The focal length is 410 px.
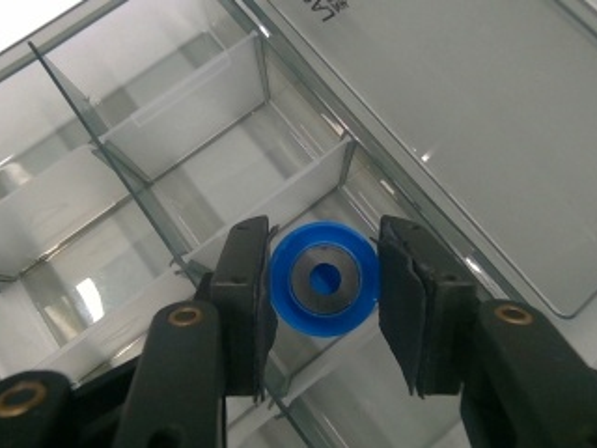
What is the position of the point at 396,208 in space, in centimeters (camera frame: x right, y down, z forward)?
(3.9, -0.6, 16.2)

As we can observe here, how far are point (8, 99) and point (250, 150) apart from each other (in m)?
0.091

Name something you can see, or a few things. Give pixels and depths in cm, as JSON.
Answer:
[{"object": "small blue disc", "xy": [291, 292], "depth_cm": 9.4}]

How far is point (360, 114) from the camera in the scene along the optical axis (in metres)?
0.166

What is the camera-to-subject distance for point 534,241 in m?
0.154

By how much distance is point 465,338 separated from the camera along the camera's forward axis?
0.066 metres

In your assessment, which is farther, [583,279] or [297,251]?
[583,279]

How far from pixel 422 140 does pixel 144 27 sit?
0.136 metres

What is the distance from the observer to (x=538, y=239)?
154 mm

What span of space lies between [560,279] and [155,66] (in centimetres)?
18.7

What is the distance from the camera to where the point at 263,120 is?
6.76 inches

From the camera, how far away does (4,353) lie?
152 mm

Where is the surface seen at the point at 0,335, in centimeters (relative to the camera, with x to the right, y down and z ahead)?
(-11.6, 4.3, 15.3)

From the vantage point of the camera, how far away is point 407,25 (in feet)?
0.572

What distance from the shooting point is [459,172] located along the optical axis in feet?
0.526

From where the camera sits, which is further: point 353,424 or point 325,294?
point 353,424

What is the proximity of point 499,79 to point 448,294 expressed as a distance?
0.140 metres
